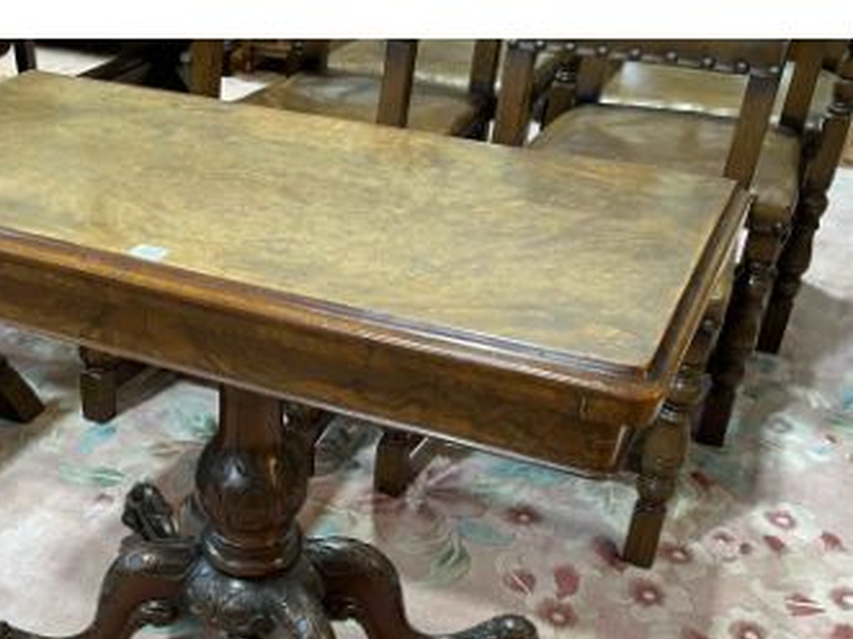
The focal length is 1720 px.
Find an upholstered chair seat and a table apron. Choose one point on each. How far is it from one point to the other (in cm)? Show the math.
Upholstered chair seat: pixel (679, 148), depth ≈ 246.0 cm
Table apron: pixel (251, 346), depth ≈ 152.8 cm
Gap across the image ≈ 71.1 cm
Depth gap = 246.0 - 152.8 = 93.2 cm
Distance = sqrt(gap across the image^2 + depth gap^2) = sqrt(71.1^2 + 93.2^2) = 117.2 cm
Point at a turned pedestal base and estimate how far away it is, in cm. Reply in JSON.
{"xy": [264, 606], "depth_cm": 193.5}
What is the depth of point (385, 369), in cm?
148.3
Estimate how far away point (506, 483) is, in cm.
249.4
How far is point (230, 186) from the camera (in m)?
1.691
